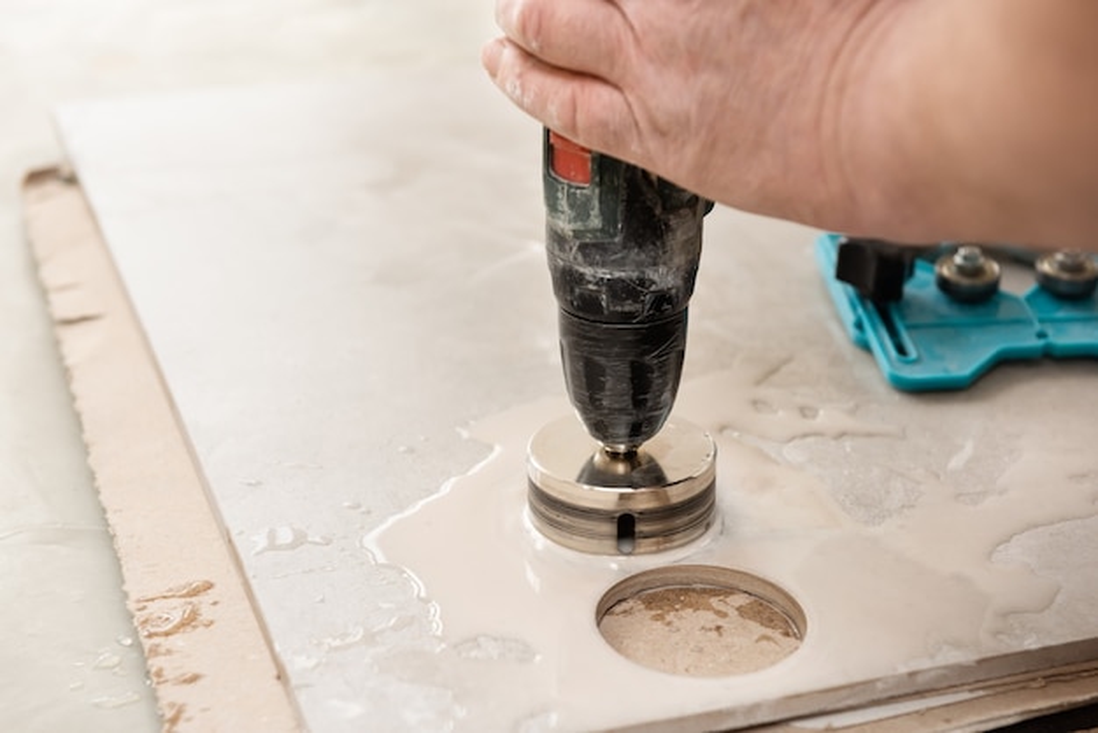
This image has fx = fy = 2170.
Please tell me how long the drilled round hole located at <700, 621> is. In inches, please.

2.7

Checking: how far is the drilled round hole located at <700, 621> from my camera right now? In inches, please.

28.2

